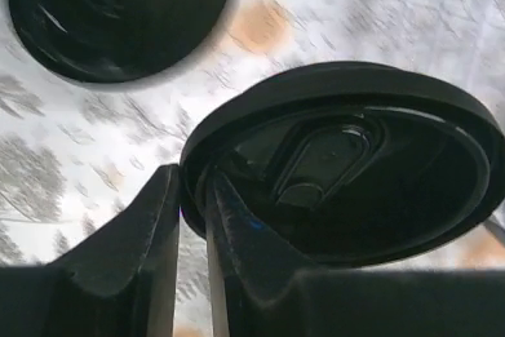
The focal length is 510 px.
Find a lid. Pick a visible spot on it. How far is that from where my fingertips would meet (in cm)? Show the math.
Where the fingertips would meet: at (191, 179), depth ≈ 14.9 cm
Lid: at (371, 164), depth ≈ 15.6 cm
Forward = object depth − fingertip depth = 15.6 − 14.9 = 0.7 cm
Right of the fingertips ≈ 5.5 cm
Down from the fingertips ≈ -0.4 cm
Straight-line distance = √(forward² + right² + down²) = √(0.7² + 5.5² + (-0.4)²) = 5.6 cm
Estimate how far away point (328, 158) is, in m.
0.154
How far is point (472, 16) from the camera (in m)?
0.326
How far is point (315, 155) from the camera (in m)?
0.154
